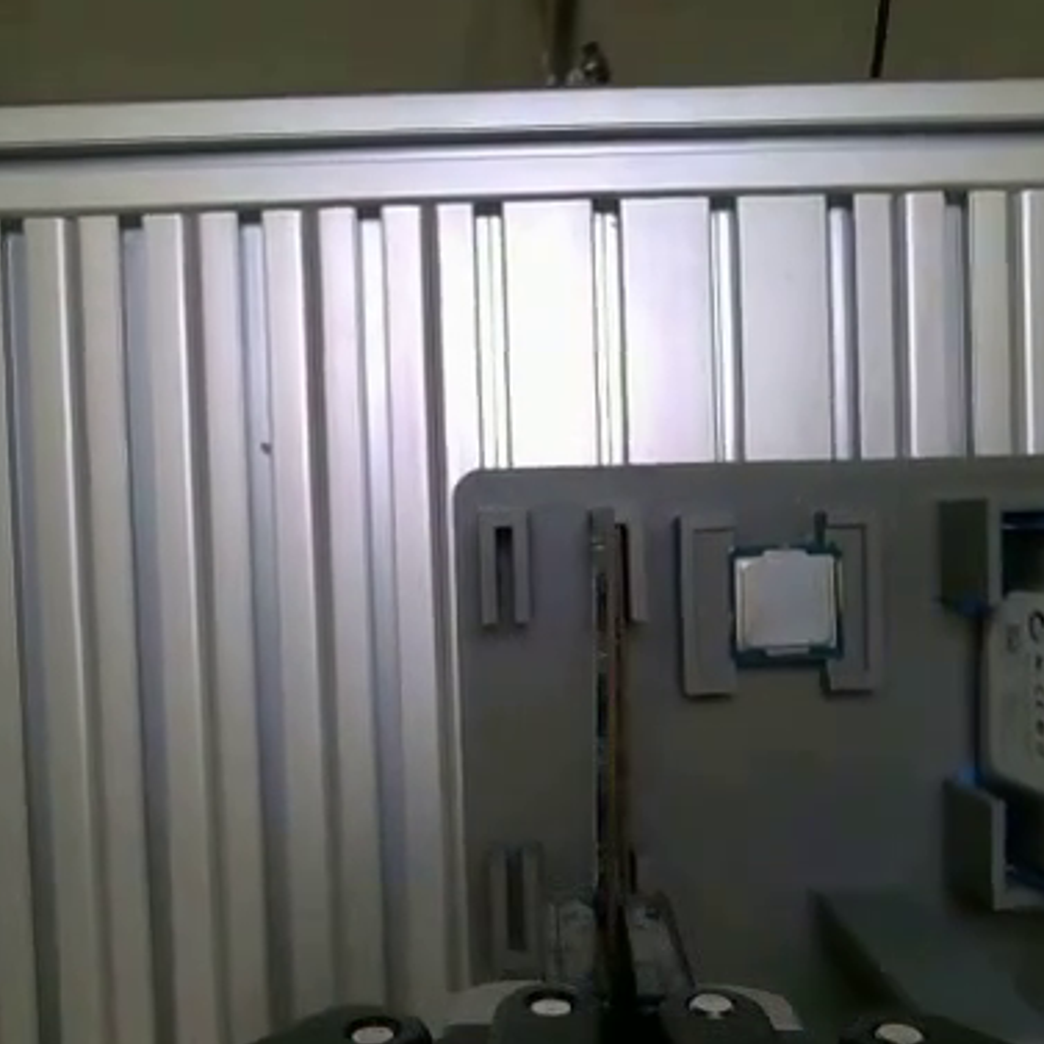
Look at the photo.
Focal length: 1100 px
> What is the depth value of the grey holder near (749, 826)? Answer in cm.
36.3 centimetres
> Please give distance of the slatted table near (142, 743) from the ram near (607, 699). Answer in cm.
15.6 centimetres
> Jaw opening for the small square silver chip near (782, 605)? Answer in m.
0.034 metres
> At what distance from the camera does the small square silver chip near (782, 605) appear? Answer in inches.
13.7 inches
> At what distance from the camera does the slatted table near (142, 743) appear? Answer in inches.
14.4 inches
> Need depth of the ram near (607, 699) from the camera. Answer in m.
0.355 metres
